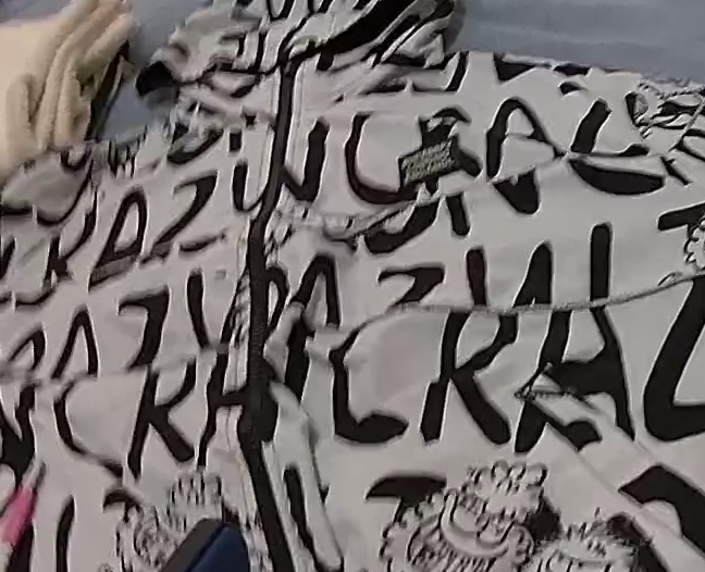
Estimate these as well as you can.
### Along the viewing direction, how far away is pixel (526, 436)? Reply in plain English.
Measured from the camera, pixel (526, 436) is 283mm away.

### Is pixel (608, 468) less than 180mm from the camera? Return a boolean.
False

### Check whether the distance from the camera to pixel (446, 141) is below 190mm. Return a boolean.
False

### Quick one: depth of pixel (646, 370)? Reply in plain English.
From where the picture was taken, pixel (646, 370) is about 282mm away.

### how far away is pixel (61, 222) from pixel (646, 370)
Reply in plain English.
The Euclidean distance from pixel (646, 370) to pixel (61, 222) measures 502mm.

